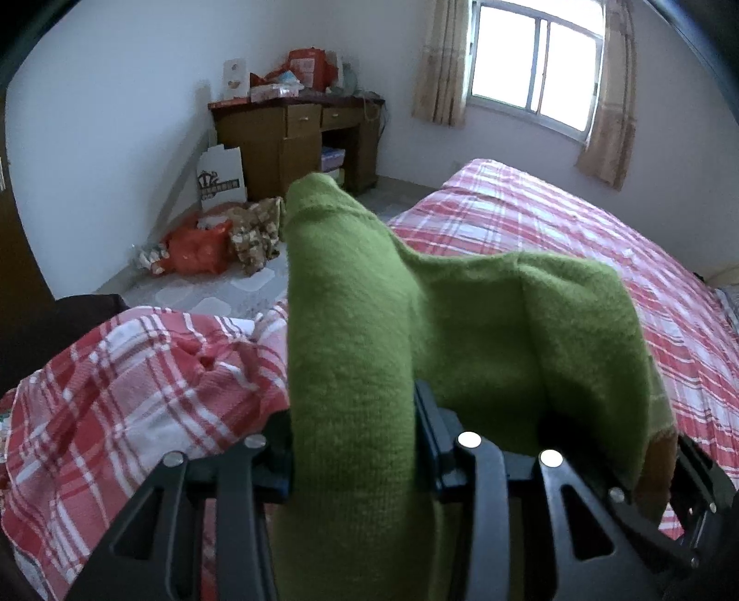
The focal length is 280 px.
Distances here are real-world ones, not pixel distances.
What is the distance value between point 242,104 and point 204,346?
1.47 meters

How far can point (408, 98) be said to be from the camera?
1663 millimetres

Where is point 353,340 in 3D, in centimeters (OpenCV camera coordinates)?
(-0.3, 0.8, 9.3)

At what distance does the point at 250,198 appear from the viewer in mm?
1447

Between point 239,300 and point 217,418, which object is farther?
point 239,300

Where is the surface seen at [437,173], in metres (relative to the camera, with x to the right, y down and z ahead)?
(0.593, -1.105, 1.954)

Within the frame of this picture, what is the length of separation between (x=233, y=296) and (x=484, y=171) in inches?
43.88

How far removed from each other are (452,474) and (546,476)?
27 mm

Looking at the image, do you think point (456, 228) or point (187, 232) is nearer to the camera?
point (456, 228)

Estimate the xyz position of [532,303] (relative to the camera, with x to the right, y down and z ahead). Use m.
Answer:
(0.082, -0.005, 0.118)

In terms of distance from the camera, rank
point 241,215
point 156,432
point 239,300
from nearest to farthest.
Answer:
point 156,432, point 239,300, point 241,215

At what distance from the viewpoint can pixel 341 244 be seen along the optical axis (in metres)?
0.12

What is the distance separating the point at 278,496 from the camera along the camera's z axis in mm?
64

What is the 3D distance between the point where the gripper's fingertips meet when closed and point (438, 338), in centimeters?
4.5

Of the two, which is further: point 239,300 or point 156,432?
point 239,300

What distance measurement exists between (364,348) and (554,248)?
0.49 meters

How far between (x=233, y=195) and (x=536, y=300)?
64.92 inches

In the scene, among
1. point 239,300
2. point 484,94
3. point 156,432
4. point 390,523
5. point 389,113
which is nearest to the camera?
point 390,523

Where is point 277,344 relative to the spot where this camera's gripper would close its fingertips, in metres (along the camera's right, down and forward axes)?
(-0.064, -0.012, 0.078)

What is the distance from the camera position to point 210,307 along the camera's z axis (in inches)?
42.62

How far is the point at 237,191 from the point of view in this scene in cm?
138.0

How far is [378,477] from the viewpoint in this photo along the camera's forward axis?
71 mm

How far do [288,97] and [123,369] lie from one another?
1370mm

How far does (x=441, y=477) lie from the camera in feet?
0.22

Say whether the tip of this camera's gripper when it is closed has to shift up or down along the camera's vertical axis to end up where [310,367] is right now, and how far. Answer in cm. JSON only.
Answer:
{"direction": "up", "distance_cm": 1.8}

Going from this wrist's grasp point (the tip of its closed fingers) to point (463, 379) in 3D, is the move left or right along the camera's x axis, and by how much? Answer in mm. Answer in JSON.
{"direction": "right", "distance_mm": 45}

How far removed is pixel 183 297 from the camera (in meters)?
1.11
